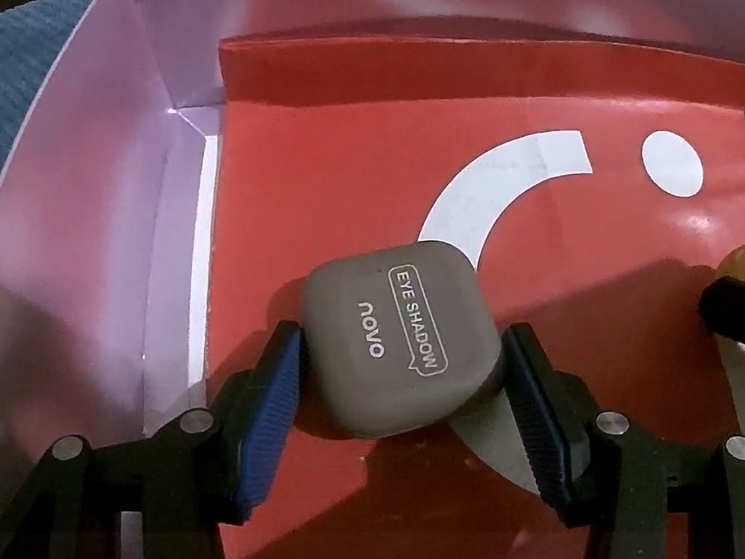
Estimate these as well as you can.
### Is the grey-brown eye shadow case at column 397, row 340 narrower than a width of 10 cm?
Yes.

### Does the grey-brown eye shadow case at column 397, row 340 have to move farther from or closer to the camera to get to the box at column 330, row 99?
Farther.

### Up or down: where is the box at column 330, row 99 in the image relative to the grey-brown eye shadow case at column 397, row 340?
Up.

